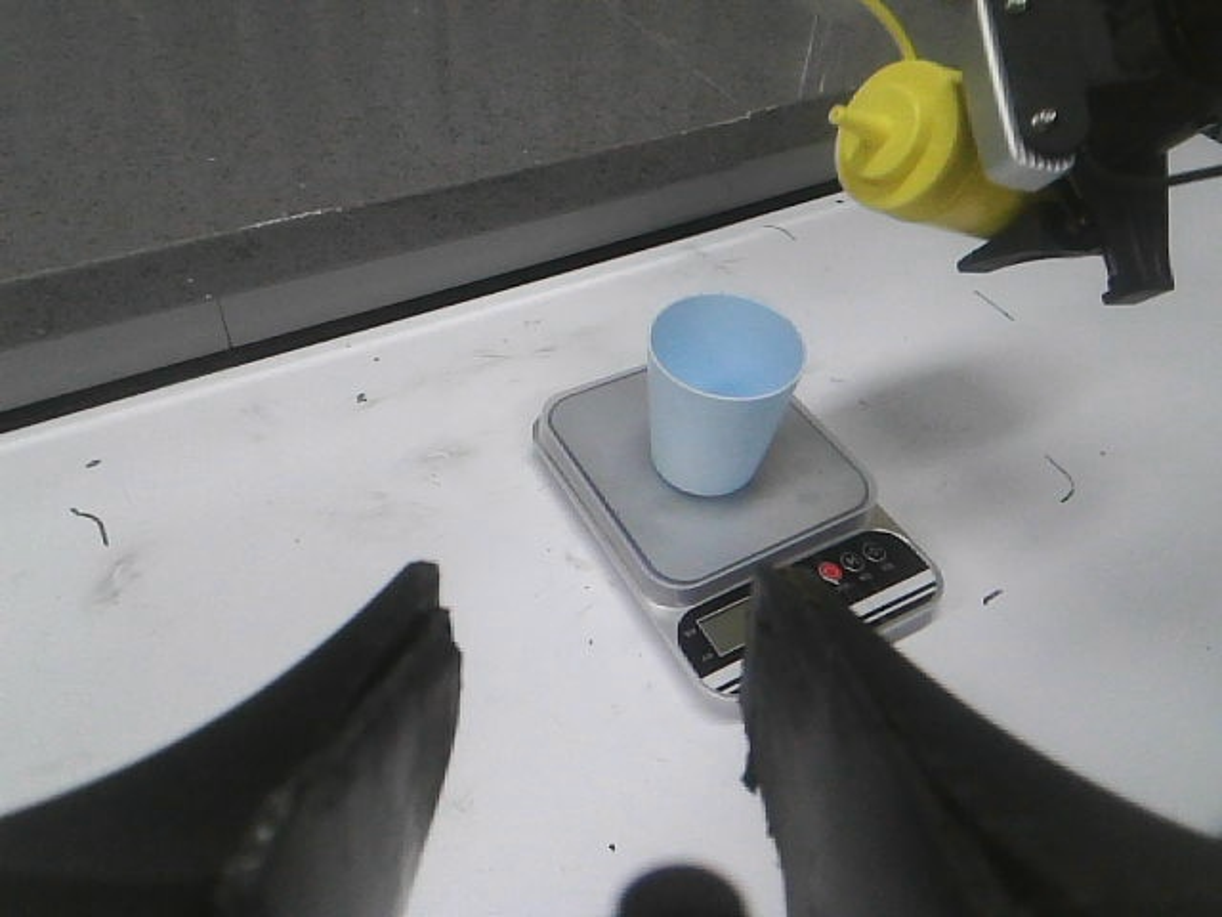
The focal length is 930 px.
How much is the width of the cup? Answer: approx. 6.7 cm
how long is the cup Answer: approx. 9.9 cm
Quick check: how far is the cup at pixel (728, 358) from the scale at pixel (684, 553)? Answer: approx. 10.2 cm
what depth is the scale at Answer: approx. 45.2 cm
